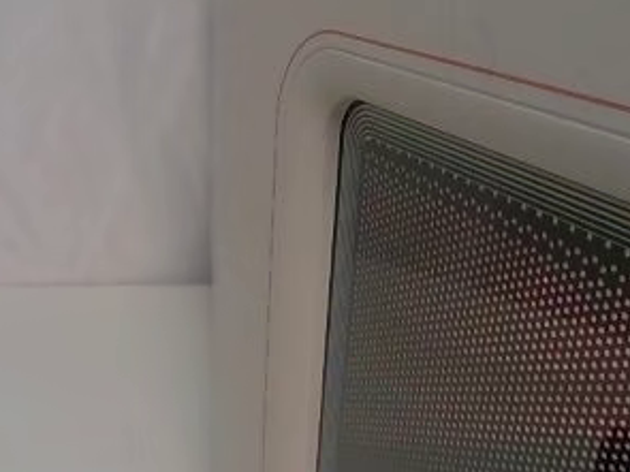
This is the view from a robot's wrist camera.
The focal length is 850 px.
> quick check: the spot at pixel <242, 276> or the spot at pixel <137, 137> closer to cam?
The spot at pixel <242, 276>.
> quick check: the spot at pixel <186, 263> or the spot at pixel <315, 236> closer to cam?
The spot at pixel <315, 236>.
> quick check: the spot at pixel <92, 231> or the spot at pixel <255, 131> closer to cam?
The spot at pixel <255, 131>.
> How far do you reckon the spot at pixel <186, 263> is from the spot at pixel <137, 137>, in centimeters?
9.7 cm.
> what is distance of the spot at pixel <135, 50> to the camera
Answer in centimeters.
51.8 cm.
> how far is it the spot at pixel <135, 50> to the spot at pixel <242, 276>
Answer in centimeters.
29.7 cm.
